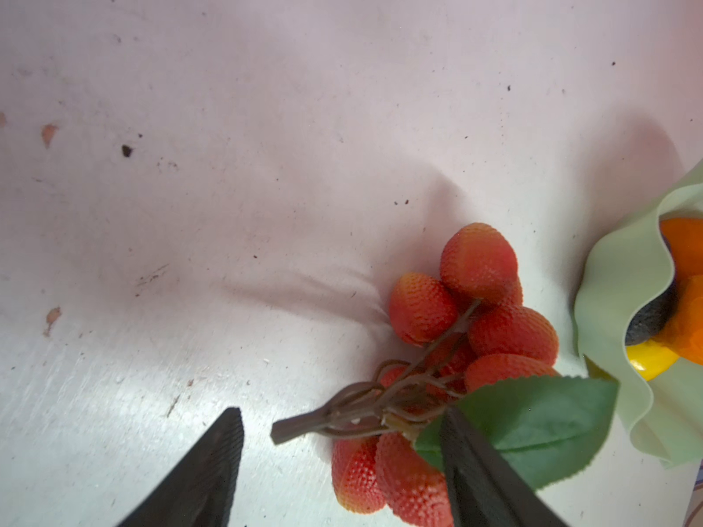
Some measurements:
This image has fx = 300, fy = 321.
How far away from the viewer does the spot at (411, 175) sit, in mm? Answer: Looks like 173 mm.
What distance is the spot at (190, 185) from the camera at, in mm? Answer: Roughly 122 mm.
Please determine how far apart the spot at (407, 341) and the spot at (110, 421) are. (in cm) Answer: I'd say 14.1 cm.
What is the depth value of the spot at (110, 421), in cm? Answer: The spot at (110, 421) sits about 11.9 cm away.
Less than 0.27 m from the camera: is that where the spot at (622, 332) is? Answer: yes
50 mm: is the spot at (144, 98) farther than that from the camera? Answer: yes
